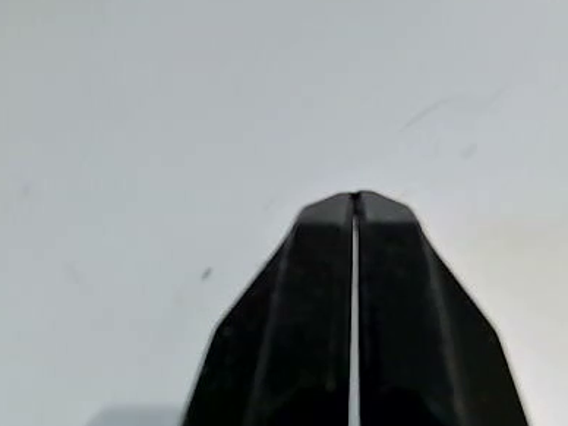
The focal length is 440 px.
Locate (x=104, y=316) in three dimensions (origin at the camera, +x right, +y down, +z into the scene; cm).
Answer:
(-4.1, 2.4, 11.1)

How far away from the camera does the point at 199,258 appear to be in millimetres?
113

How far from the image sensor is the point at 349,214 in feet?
0.277

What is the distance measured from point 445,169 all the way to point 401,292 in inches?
2.23

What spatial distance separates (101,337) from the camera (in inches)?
4.28

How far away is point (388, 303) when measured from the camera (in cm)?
6.4

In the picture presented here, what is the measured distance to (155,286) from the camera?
11.2cm

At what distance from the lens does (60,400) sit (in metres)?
0.104

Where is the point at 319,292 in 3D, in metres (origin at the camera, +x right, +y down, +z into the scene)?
(0.005, 0.012, 0.067)

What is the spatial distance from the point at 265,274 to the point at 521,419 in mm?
41

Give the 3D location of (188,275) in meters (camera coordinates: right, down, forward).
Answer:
(-0.023, 0.015, 0.111)

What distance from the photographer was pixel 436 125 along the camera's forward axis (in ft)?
0.382

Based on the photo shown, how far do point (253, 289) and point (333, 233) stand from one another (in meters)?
0.017

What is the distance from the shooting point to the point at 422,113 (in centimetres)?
11.9

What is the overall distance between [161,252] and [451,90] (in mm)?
90

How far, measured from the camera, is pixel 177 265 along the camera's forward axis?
0.113 m
